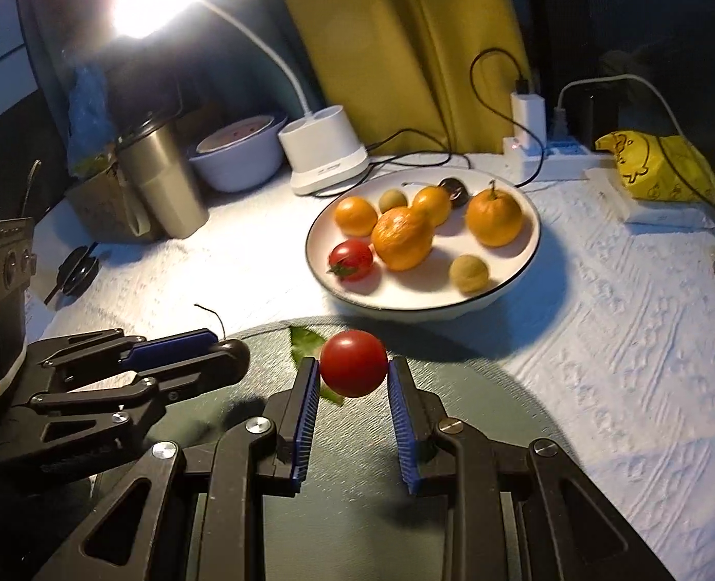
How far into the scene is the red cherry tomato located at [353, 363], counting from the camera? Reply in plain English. 0.115m, roughly.
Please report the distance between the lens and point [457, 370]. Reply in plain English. Roughly 0.166m from the viewpoint.
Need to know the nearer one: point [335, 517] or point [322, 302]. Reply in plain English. I'd say point [335, 517].
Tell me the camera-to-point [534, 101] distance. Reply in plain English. The camera is 0.242m from point [534, 101].
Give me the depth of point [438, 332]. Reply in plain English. Around 0.189m.
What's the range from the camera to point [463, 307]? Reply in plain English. 0.166m.
